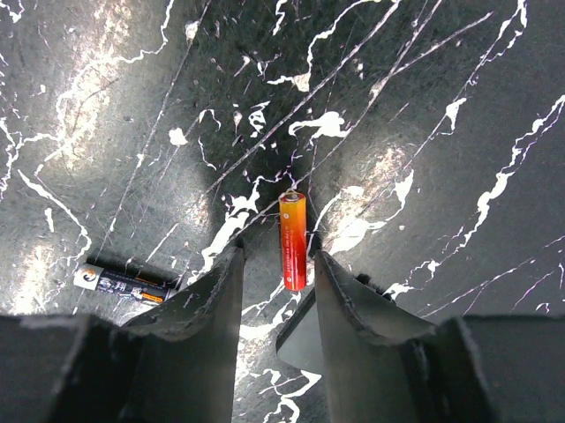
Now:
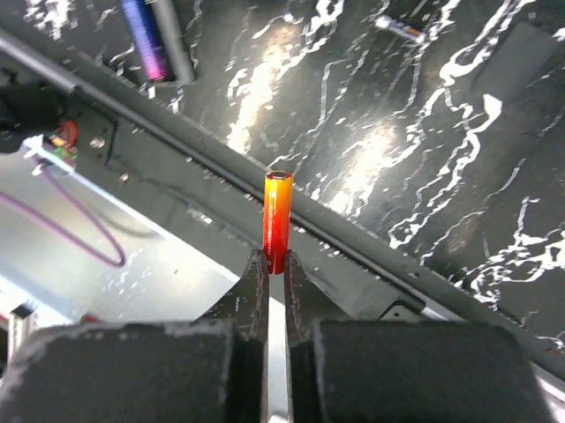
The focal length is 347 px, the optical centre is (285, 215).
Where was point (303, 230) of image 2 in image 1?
out of view
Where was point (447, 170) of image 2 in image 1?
out of view
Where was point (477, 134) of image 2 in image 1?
[293, 399]
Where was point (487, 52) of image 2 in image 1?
[288, 310]
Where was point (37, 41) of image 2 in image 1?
out of view
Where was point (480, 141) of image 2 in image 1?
[299, 405]
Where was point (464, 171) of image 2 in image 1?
out of view
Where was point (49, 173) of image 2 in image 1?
out of view
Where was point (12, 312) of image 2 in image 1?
out of view
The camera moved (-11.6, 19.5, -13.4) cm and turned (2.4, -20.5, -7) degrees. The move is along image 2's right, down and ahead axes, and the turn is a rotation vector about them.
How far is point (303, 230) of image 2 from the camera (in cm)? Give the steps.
Match in image 1: out of view, so can't triangulate
Estimated depth ≈ 42.0 cm
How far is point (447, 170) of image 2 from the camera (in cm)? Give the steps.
Match in image 1: out of view, so can't triangulate
Estimated depth ≈ 34.0 cm
